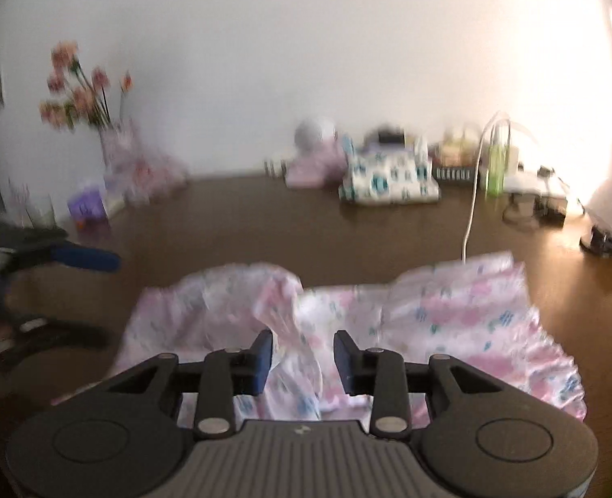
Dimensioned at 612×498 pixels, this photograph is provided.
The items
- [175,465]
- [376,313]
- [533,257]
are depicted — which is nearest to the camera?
[175,465]

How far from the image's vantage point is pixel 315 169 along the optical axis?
24.16 inches

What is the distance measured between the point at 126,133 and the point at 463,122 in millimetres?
962

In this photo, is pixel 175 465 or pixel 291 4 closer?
pixel 175 465

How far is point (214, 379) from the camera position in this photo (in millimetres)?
71

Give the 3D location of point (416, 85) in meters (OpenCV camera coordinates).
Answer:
(0.245, -0.367, 0.575)

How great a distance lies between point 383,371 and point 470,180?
0.578m

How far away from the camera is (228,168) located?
0.819 m

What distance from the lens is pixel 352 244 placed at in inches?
14.83

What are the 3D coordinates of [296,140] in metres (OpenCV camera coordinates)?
(-0.025, -0.272, 0.726)

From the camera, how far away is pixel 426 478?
3.8 centimetres

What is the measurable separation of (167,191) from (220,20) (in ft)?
1.579

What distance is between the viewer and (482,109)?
1.790 feet

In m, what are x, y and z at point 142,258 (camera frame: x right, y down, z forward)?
(-0.249, 0.013, 0.414)

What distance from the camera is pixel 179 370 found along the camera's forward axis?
0.263 ft

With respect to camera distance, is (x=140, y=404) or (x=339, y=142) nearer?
(x=140, y=404)

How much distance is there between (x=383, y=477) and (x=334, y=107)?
724 mm

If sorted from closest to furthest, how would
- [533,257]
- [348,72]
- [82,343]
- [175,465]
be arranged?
[175,465] < [82,343] < [533,257] < [348,72]

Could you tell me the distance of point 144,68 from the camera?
2.355 feet

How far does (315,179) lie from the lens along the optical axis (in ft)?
2.005

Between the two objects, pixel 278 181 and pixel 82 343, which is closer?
pixel 82 343

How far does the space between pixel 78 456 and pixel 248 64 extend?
807 mm

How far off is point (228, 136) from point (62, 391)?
0.725 meters
